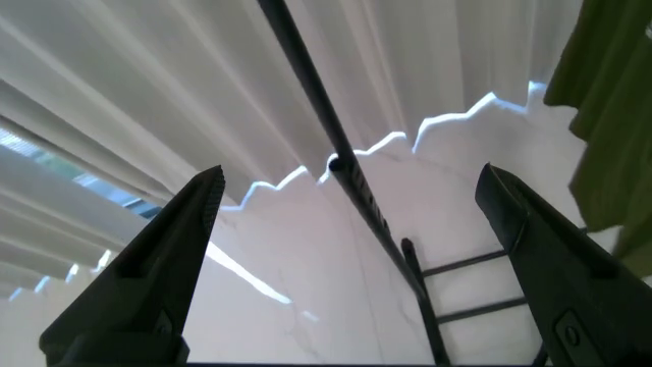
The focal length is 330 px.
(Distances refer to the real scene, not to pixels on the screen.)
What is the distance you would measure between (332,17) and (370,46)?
15.6cm

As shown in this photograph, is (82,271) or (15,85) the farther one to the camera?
(82,271)

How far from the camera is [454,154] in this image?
1240 mm

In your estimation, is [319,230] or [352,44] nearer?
[352,44]

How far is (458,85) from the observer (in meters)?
1.196

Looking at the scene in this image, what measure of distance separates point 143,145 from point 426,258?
1.072 meters

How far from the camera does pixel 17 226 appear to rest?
145.5 centimetres

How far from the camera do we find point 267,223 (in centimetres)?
140.0

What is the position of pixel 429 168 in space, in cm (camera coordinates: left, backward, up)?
(-39.9, -125.0, 6.1)

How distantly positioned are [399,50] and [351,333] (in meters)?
0.910

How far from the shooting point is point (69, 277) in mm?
1683

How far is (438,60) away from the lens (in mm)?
1111

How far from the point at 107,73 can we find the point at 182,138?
309 millimetres

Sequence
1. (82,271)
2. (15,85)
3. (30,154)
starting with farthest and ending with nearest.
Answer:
1. (82,271)
2. (30,154)
3. (15,85)

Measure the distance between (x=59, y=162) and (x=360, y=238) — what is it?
3.889 feet

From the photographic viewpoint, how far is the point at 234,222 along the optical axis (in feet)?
4.821

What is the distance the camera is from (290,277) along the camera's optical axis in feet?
4.025

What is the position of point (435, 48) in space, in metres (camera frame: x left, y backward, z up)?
(-0.363, -1.069, 0.442)

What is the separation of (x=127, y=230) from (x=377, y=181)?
3.841ft

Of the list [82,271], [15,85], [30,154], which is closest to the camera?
[15,85]

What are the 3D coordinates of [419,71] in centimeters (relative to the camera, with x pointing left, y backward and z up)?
(-33.0, -114.1, 39.0)

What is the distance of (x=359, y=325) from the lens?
1.048 meters

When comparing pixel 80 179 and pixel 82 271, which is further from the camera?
pixel 82 271
